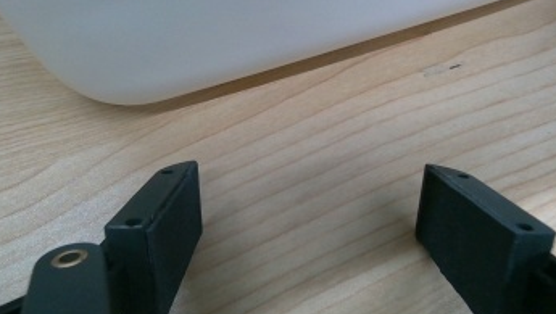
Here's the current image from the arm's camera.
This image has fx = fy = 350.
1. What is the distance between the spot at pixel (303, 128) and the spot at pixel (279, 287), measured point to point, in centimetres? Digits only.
5.6
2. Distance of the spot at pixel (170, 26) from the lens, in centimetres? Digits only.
10.0
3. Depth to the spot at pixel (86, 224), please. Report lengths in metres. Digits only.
0.108
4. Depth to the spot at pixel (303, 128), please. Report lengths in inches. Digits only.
5.0
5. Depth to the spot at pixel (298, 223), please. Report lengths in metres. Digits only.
0.108
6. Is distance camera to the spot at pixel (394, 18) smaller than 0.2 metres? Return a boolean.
true
